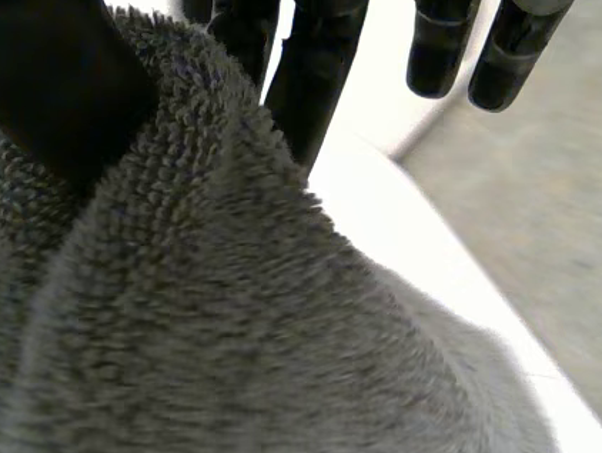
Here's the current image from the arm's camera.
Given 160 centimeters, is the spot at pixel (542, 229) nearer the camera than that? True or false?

True.

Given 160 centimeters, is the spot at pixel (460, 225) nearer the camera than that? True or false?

True.

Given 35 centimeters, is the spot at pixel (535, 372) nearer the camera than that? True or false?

False.

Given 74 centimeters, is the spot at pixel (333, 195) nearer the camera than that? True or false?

True.

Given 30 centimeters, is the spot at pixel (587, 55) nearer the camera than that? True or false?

False.

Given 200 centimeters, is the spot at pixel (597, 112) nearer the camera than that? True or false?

True.

